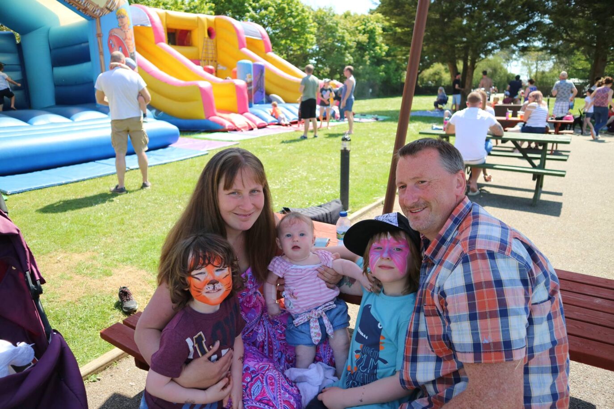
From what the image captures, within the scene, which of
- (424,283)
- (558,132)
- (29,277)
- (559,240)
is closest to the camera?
(424,283)

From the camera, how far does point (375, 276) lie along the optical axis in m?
2.14

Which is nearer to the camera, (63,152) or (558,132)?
(63,152)

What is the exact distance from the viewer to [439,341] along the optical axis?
1612 millimetres

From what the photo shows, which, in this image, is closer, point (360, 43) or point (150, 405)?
point (150, 405)

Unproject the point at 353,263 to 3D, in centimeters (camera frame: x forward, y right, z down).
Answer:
(252, 28, 35)

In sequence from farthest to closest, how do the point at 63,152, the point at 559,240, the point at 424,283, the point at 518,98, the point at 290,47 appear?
the point at 290,47 → the point at 518,98 → the point at 63,152 → the point at 559,240 → the point at 424,283

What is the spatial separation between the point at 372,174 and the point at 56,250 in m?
5.81

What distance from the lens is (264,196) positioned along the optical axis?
2385mm

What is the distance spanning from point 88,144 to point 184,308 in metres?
8.36

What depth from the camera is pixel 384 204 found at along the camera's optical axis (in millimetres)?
3605

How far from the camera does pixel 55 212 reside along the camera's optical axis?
6270 millimetres

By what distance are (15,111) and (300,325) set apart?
39.4ft

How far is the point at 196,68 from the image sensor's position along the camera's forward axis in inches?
597

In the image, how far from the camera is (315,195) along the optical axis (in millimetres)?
7164

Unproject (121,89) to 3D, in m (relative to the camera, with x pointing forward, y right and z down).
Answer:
(7.01, -3.06, -1.90)

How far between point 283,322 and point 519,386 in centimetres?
144

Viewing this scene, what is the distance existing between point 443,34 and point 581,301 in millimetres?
26019

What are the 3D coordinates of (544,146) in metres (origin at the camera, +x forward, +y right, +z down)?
(7.71, 4.29, -1.06)

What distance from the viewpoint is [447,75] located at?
46938 millimetres

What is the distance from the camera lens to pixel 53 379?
1959mm

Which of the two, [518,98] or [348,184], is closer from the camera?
[348,184]

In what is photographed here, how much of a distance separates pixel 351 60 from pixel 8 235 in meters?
38.8
